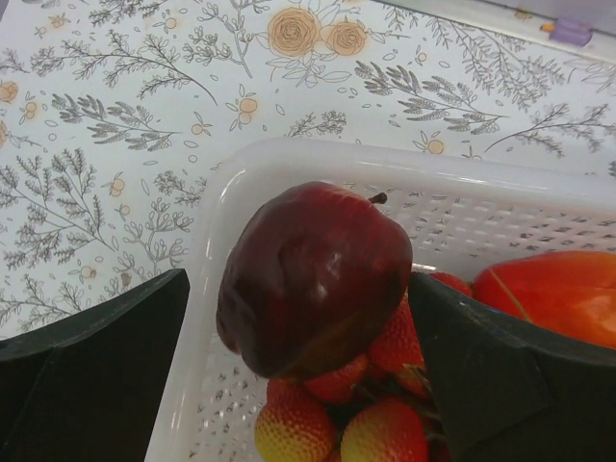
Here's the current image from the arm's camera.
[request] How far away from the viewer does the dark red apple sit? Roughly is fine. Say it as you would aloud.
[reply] fourteen centimetres
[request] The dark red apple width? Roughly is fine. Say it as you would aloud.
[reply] seven centimetres
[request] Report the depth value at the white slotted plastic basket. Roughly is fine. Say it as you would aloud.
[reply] eighteen centimetres
